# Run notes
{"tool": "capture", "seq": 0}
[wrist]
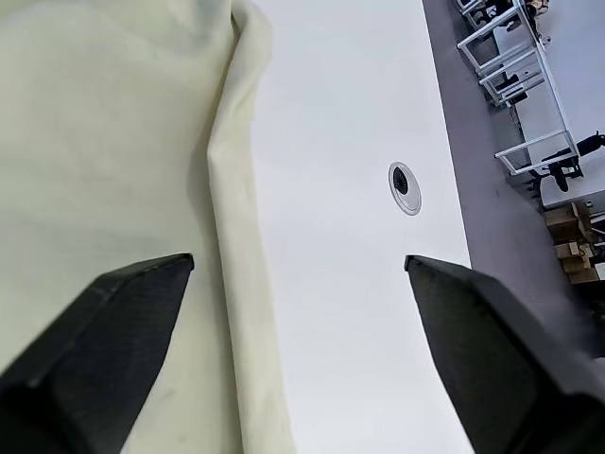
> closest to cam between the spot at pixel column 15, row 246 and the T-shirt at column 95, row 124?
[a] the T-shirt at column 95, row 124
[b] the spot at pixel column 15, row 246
b
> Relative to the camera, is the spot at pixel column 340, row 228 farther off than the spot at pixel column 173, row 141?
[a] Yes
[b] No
a
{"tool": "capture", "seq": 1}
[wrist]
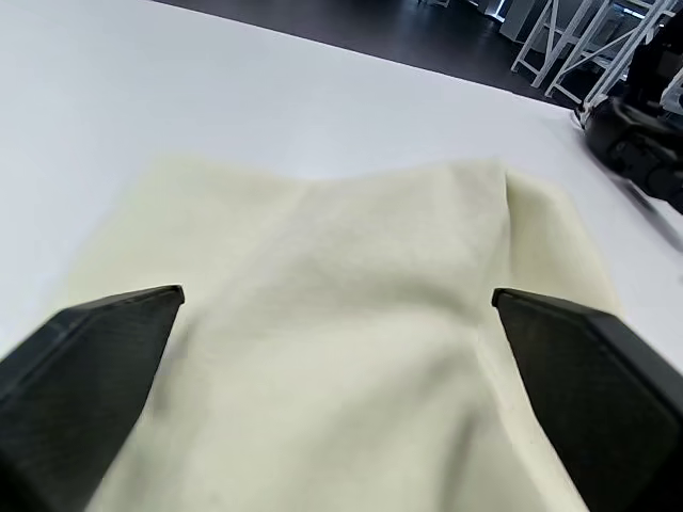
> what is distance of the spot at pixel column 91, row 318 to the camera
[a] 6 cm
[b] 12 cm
a
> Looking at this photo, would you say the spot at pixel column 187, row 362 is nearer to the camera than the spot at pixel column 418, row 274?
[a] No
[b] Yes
b
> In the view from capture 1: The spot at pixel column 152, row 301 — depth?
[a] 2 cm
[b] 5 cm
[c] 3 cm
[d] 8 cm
d
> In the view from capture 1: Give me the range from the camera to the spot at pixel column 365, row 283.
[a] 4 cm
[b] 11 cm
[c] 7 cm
b
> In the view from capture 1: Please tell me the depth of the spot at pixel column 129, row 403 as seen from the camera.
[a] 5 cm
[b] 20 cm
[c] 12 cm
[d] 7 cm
d
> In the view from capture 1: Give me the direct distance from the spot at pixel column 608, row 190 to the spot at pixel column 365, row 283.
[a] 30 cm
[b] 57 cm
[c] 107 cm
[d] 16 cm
a
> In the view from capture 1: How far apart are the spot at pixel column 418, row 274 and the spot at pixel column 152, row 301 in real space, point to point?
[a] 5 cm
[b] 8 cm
b
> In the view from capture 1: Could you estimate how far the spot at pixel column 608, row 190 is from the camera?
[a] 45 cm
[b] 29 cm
b
